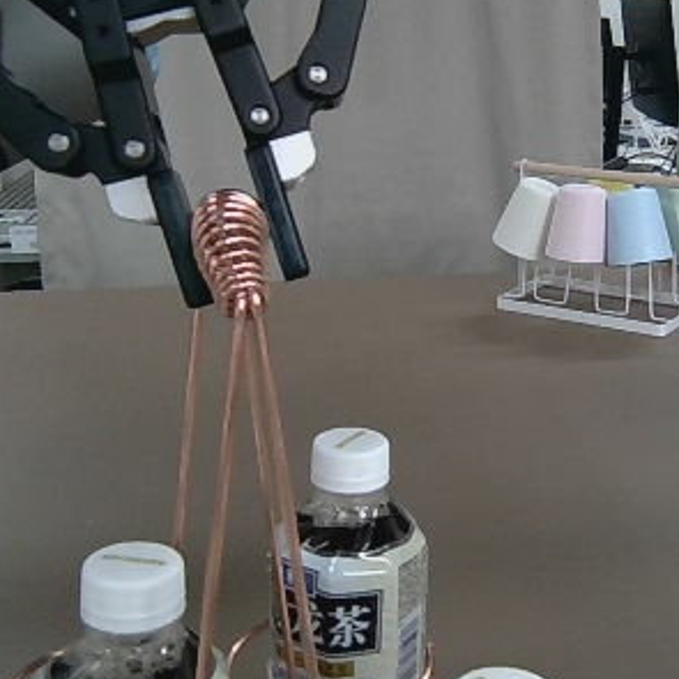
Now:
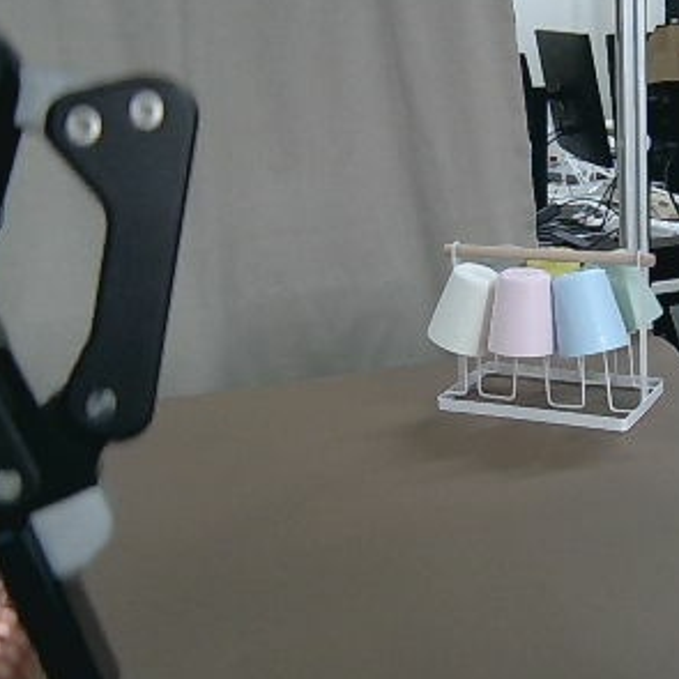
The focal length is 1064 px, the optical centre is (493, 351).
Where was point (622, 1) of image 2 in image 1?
out of view
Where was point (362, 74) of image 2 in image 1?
[452, 14]
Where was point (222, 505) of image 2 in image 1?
[302, 362]
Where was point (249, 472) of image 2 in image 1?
[326, 341]
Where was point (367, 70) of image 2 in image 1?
[456, 10]
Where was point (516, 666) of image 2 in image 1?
[544, 488]
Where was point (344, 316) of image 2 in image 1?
[415, 240]
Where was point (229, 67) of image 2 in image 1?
out of view
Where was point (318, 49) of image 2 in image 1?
out of view
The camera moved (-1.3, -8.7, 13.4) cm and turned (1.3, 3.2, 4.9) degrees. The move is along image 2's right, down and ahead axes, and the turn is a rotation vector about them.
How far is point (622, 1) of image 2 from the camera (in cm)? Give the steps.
In image 1: out of view, so can't triangulate
Estimated depth ≈ 127.3 cm
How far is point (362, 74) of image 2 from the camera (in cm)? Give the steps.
In image 1: (452, 14)
Lens distortion: small
Corrected for the turn = (452, 14) rotated by (-1.3, -3.2, -4.9) degrees = (365, 46)
Shift in y = 46 - 74 = -28 px
Pixels from centre = 46 - 351 = -305 px
Depth = (focal length × move down - pixels from centre × move ahead) / shift = (1064 × (-8.7) - (-305) × 13.4) / (-28) = (-9256.8 - (-4087)) / (-28) = -5169.8 / (-28) = 184.6 cm
